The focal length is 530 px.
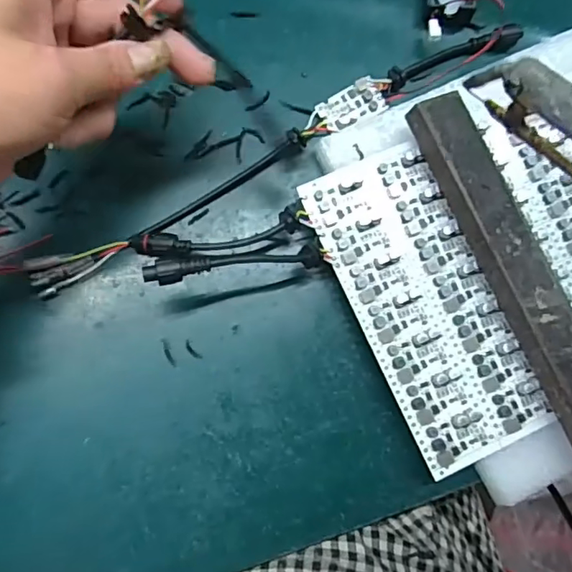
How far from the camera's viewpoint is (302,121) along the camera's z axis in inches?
12.70

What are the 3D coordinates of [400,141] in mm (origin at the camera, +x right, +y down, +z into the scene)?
(66, -84, 314)

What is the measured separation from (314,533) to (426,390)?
0.322 ft

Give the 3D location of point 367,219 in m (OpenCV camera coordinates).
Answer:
(0.045, -0.037, 0.302)

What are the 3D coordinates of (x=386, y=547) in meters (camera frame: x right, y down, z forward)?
(0.060, 0.155, 0.319)

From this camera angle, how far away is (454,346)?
29.8 centimetres

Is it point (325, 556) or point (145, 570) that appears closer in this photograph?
point (145, 570)

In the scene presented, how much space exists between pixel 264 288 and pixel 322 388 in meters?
0.066

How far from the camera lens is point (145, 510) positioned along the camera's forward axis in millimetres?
280

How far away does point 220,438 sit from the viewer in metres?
0.293

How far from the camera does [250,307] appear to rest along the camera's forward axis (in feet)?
1.006

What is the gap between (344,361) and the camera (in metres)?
0.307

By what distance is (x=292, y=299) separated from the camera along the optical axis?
30.8cm

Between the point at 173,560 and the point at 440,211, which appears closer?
the point at 173,560

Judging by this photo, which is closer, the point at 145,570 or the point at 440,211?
the point at 145,570

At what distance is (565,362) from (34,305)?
28.3 cm

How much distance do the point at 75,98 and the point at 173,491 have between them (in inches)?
7.92

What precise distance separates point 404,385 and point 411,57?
0.200 meters

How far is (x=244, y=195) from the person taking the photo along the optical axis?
0.318 meters

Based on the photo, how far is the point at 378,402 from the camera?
305 millimetres

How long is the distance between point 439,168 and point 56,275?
218mm
